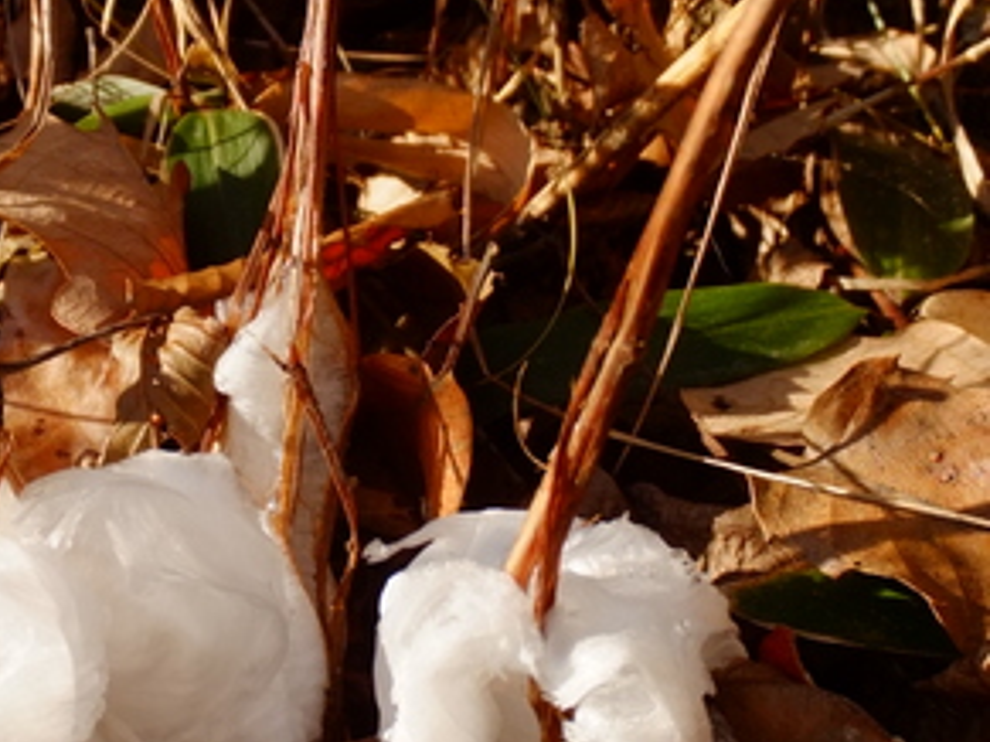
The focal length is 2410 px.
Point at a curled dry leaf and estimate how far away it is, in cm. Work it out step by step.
Pixel: (426, 134)
Endpoints: (267, 93), (532, 165)
Apparent size = √((532 − 267)² + (165 − 93)²) = 275 px
Actual size ≈ 4.7 cm
Depth = focal length × actual size / apparent size = 2410 × 4.7 / 275 = 41.2 cm
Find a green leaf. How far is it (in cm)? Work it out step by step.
Pixel: (699, 348)
Endpoints: (484, 359), (859, 318)
Apparent size = √((859 − 484)² + (359 − 318)²) = 377 px
Actual size ≈ 6.3 cm
Depth = focal length × actual size / apparent size = 2410 × 6.3 / 377 = 40.3 cm
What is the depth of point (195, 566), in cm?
34.0
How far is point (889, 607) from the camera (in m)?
0.369
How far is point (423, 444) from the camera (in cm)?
38.4
